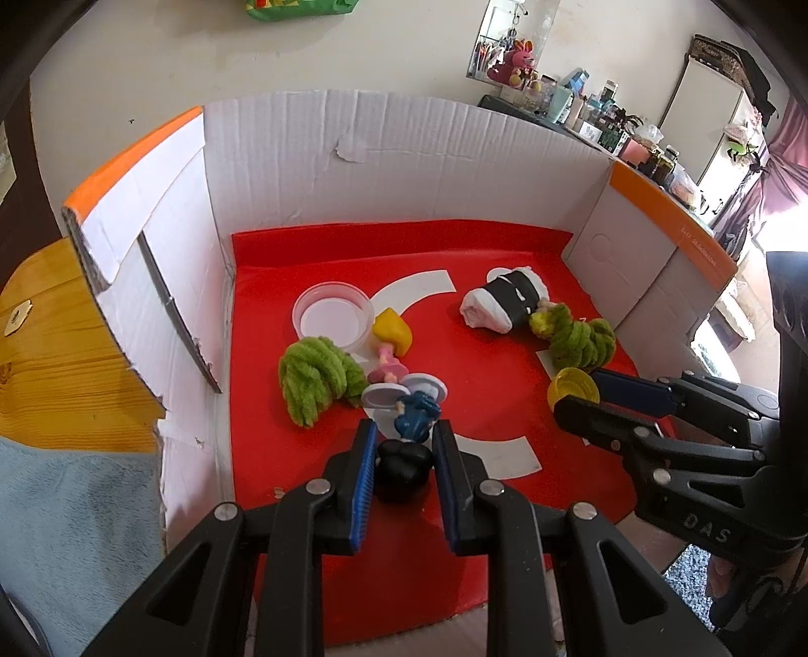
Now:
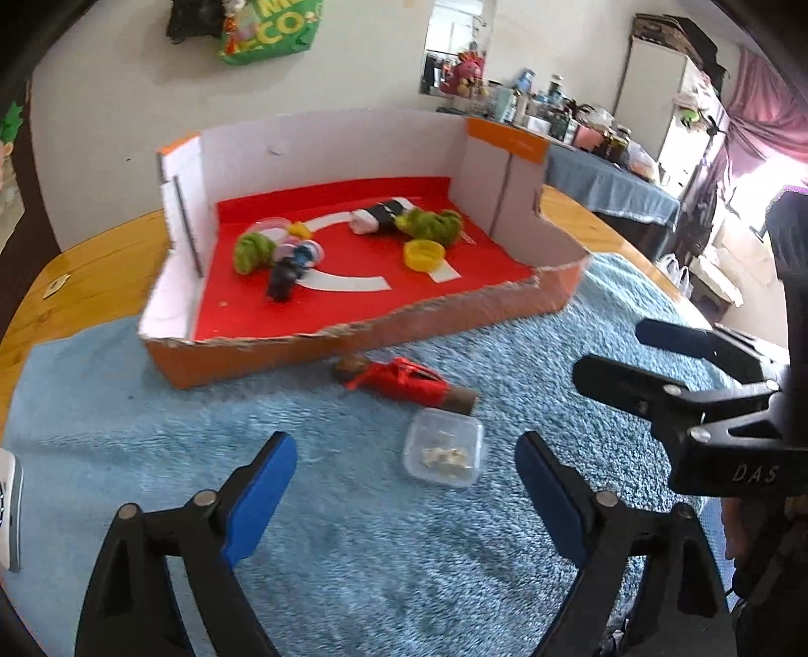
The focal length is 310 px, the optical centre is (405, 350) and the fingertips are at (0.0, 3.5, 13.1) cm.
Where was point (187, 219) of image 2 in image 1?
[178, 314]
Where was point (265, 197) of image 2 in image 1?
[317, 233]
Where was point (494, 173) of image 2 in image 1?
[642, 258]
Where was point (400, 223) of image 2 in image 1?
[538, 324]
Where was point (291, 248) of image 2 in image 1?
[399, 394]
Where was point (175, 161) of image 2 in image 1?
[139, 197]
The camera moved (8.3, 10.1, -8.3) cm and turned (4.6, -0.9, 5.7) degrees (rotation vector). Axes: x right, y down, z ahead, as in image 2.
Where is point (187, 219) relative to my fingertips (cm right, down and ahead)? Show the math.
Same point in image 1: (178, 314)
Lens distortion: too large to triangulate
Depth by eye ≈ 17.6 cm
Right of the camera ≈ -16.4 cm
Down from the camera ≈ -10.0 cm
Offset = (right, down, depth) - fingertips = (-16.4, -10.0, 17.6) - (0.0, 3.5, 13.1) = (-16.4, -13.5, 4.5) cm
Is that point where the fingertips would close? no
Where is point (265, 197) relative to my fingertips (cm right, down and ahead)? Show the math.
Same point in image 1: (317, 233)
Lens distortion: too large to triangulate
Depth by eye ≈ 25.8 cm
Right of the camera ≈ -13.8 cm
Down from the camera ≈ -15.2 cm
Offset = (right, down, depth) - fingertips = (-13.8, -15.2, 25.8) - (0.0, 3.5, 13.1) = (-13.8, -18.7, 12.7) cm
Is that point where the fingertips would close? no
